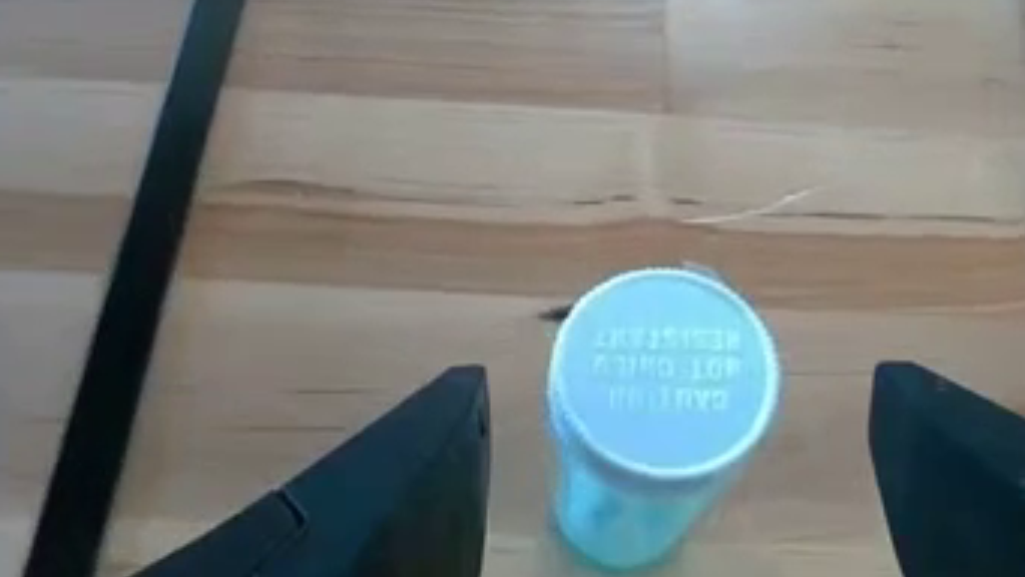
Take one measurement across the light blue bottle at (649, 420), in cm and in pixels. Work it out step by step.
True size ~ 2.6 cm
Edges: (548, 420), (774, 420)
Apparent size = 774 - 548 = 226 px
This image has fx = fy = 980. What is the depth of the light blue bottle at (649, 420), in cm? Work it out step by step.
Distance = focal length * true size / apparent size = 980 * 2.6 / 226 = 11.3 cm
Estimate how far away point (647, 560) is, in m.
0.16
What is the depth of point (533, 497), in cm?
16.6
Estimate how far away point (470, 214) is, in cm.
19.4
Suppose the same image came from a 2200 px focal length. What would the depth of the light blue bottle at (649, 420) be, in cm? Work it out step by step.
Distance = focal length * true size / apparent size = 2200 * 2.6 / 226 = 25.3 cm
